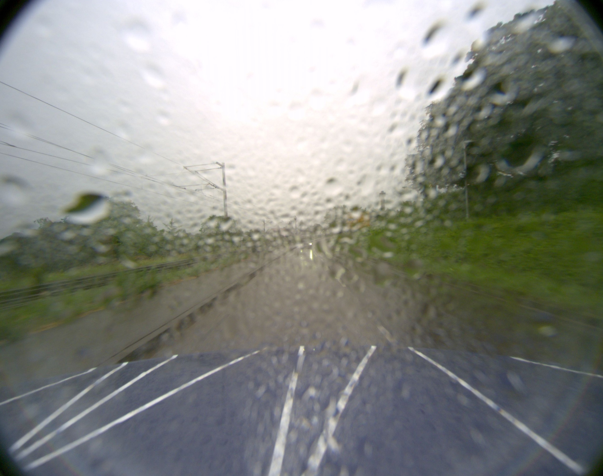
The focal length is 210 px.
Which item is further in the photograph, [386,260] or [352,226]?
[352,226]

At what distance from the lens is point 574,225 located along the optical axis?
6.25 meters

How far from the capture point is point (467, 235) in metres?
9.33

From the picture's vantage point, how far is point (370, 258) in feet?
48.8

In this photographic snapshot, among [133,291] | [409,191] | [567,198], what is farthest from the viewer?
[409,191]

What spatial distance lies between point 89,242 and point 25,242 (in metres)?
6.45

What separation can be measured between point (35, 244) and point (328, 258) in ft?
140

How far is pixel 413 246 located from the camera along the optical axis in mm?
11385

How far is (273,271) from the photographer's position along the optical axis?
418 inches

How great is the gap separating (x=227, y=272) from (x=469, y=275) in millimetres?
9232

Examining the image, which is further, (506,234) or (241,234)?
(241,234)

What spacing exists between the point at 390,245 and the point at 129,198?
67.7 metres

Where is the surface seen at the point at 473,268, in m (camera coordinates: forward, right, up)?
(7.39, 5.97, -0.97)

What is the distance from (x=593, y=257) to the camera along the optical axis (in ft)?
14.7

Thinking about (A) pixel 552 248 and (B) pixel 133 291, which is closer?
(B) pixel 133 291

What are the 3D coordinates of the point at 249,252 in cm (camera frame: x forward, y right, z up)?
(1675, -425, -99)

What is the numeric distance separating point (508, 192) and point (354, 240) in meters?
14.0

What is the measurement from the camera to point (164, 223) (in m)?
35.9

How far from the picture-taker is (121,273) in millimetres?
14605

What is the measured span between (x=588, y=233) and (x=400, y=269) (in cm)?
568

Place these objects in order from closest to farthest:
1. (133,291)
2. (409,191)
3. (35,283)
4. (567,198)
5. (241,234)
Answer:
(133,291)
(567,198)
(35,283)
(409,191)
(241,234)

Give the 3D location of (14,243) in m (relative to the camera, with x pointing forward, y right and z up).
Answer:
(30.11, -40.94, -0.39)

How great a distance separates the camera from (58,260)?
32281 mm
